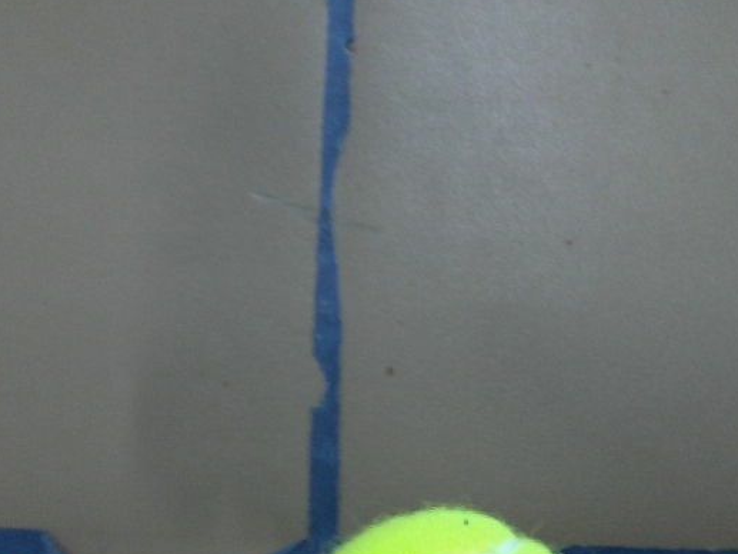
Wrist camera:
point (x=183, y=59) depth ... 258 mm
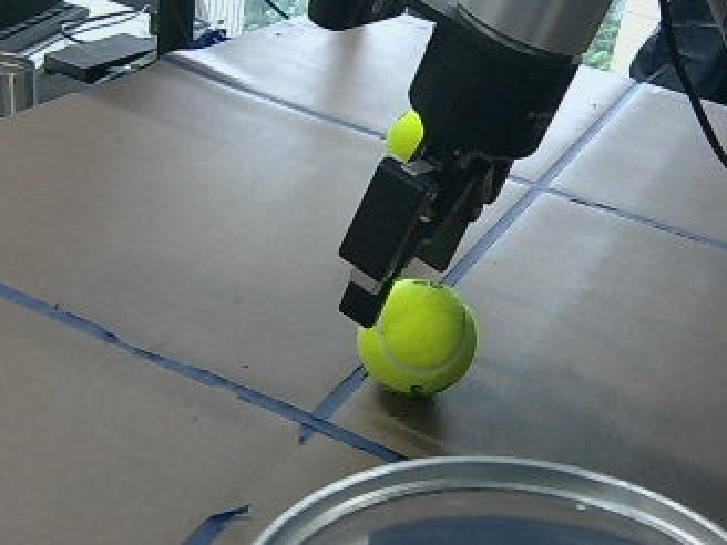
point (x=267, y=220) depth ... 771 mm
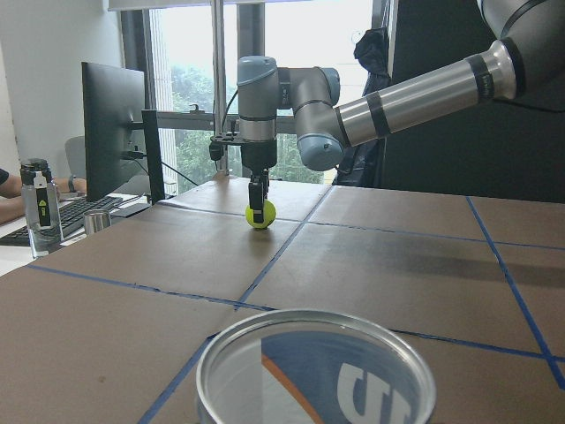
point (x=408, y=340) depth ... 515 mm
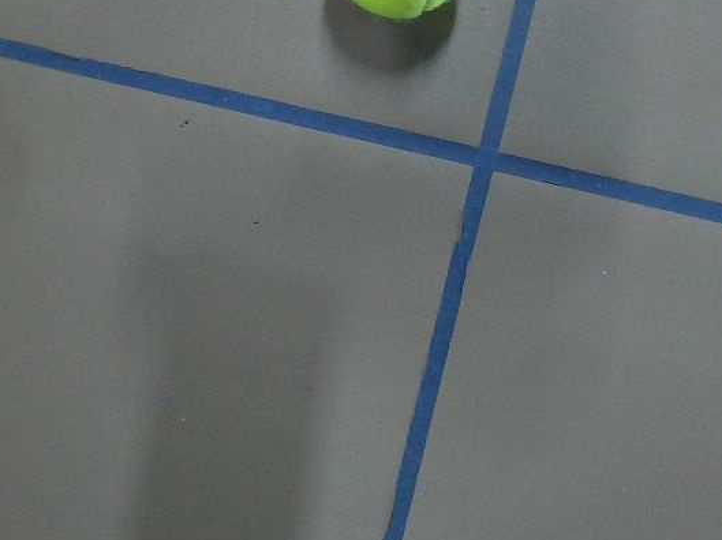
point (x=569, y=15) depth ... 325 mm
